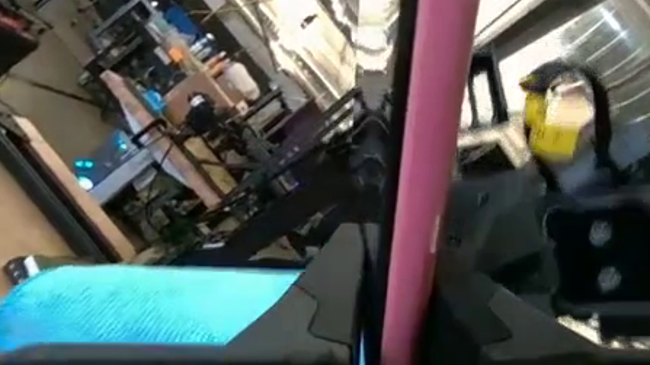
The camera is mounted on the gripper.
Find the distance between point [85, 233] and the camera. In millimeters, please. ~683 mm
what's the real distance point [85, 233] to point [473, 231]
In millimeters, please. ~653 mm
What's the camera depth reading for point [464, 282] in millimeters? ~75 mm
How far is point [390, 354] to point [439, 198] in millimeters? ~28 mm
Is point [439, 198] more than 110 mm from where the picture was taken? No
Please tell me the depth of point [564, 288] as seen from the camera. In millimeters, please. ~183 mm
